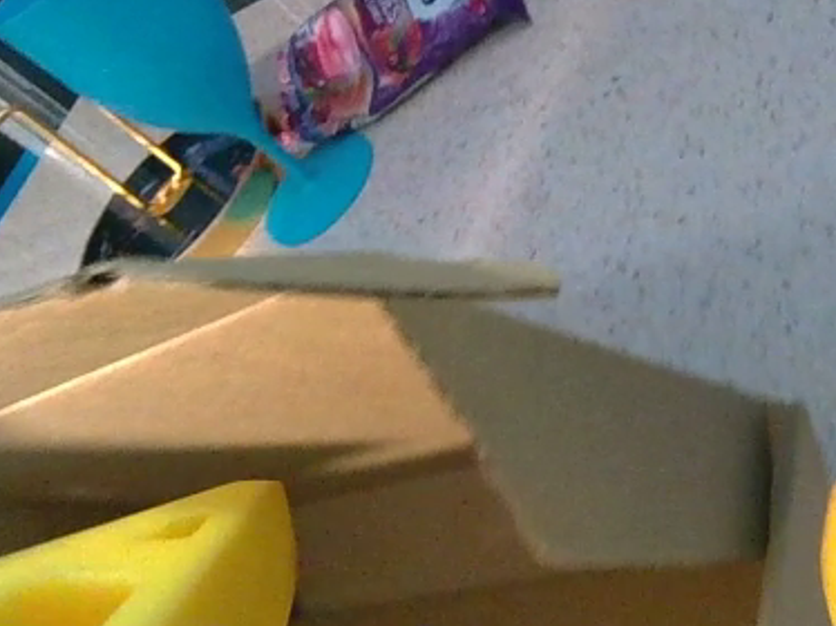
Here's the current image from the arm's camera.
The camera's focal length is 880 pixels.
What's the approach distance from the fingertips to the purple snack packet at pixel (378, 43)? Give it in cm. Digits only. 40.9
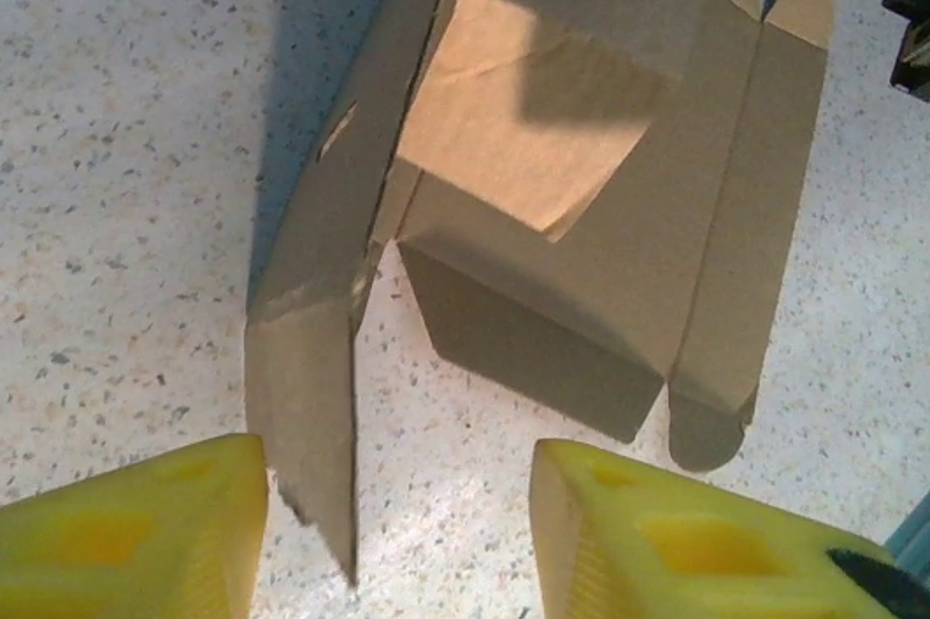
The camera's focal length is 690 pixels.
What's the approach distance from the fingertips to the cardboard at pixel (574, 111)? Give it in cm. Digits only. 4.1
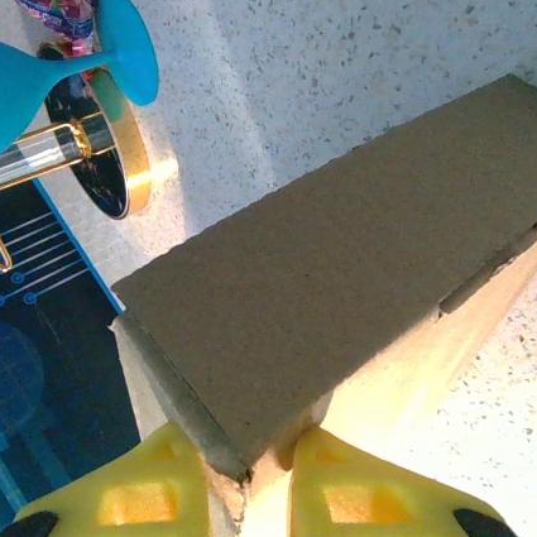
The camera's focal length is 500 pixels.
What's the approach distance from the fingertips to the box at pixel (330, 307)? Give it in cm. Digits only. 0.8
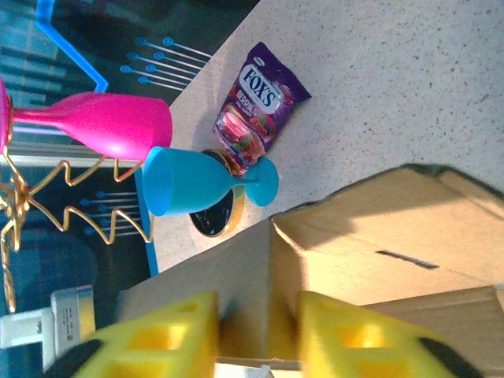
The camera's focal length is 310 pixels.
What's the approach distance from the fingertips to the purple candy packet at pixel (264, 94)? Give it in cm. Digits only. 36.3
